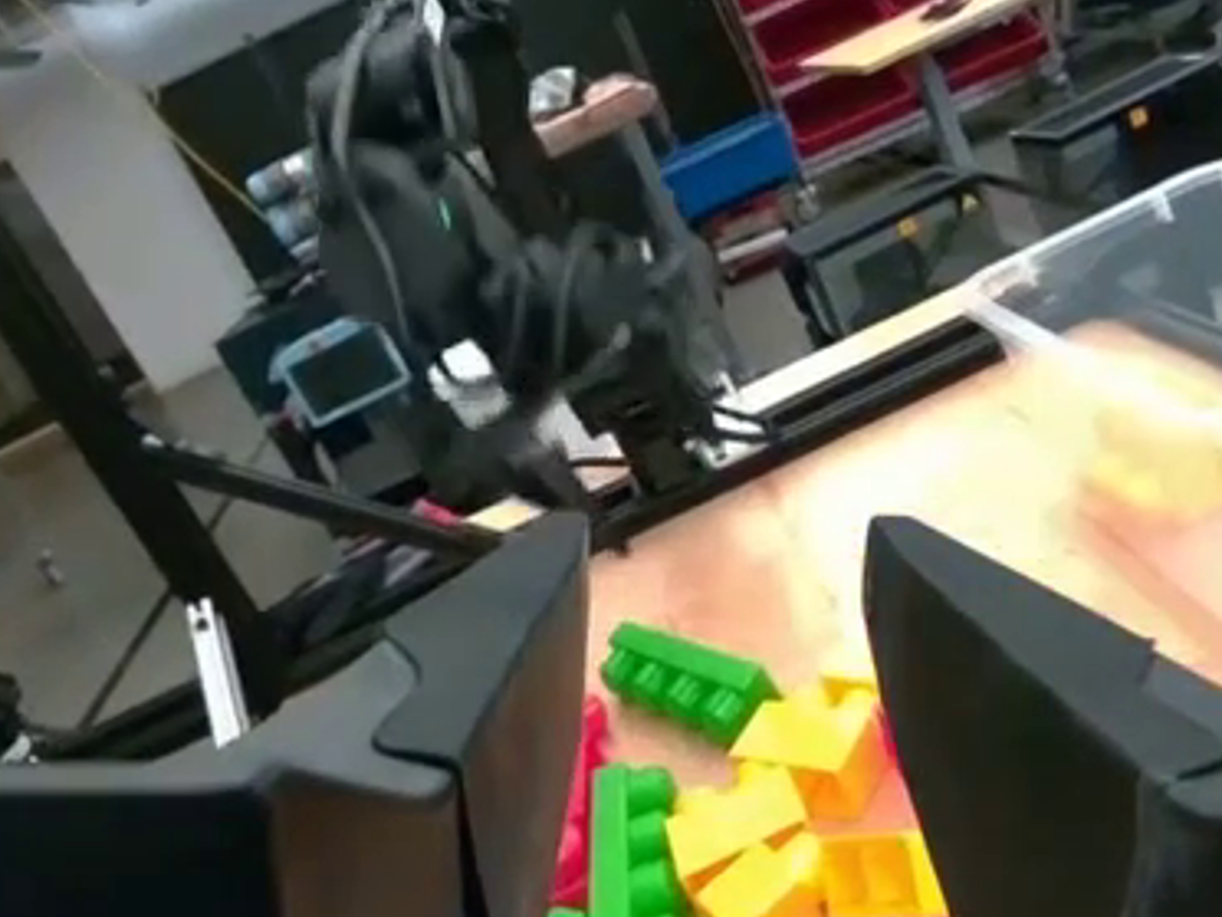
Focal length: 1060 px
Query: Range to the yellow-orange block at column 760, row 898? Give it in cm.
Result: The yellow-orange block at column 760, row 898 sits about 44.0 centimetres away.
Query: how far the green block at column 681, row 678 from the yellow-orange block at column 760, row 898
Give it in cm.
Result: Looks like 17.6 centimetres.
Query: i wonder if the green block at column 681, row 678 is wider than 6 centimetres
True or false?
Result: False
